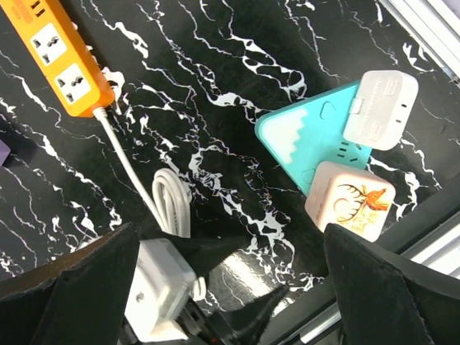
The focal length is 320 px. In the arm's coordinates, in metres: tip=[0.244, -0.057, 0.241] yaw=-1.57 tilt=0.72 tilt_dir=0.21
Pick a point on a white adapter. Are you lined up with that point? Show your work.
White adapter: pixel (385, 97)
Going straight down, the gripper lands at: (270, 171)
Offset right in the image: about 0.101 m
Offset up in the image: about 0.072 m
Image right, in the arm's axes = (cos(yaw), sin(yaw)) = (cos(-1.57), sin(-1.57)) = (0.001, -1.000)
Image up, in the arm's axes = (-sin(yaw), cos(yaw)) = (1.000, 0.001)
Move = offset right * image right + offset up * image up = 0.101 * (0.001, -1.000) + 0.072 * (1.000, 0.001) = (0.072, -0.101) m
Target = tip + move = (0.244, -0.057) + (0.072, -0.101) = (0.316, -0.158) m
Distance to move = sqrt(0.072^2 + (-0.101)^2) = 0.124 m
Lined up (within 0.02 m)? 0.124 >= 0.02, so no
